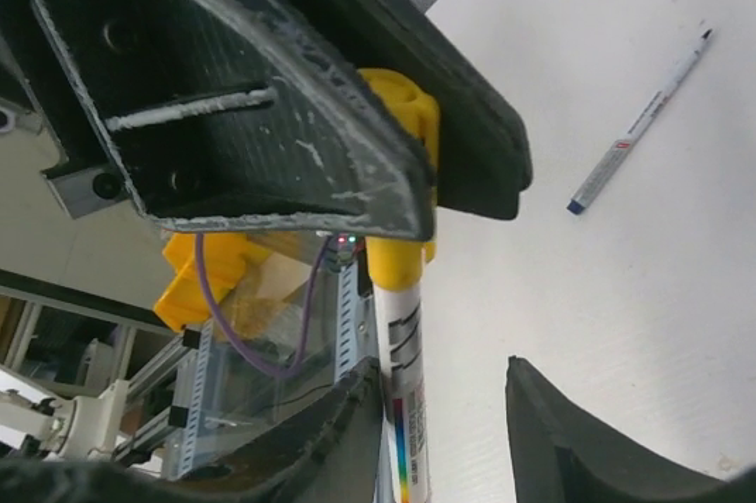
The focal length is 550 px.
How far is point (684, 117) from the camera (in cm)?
32.8
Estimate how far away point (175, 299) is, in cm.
79.2
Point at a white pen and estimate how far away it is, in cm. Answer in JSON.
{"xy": [622, 147], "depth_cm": 34.8}
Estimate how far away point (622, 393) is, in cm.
30.3
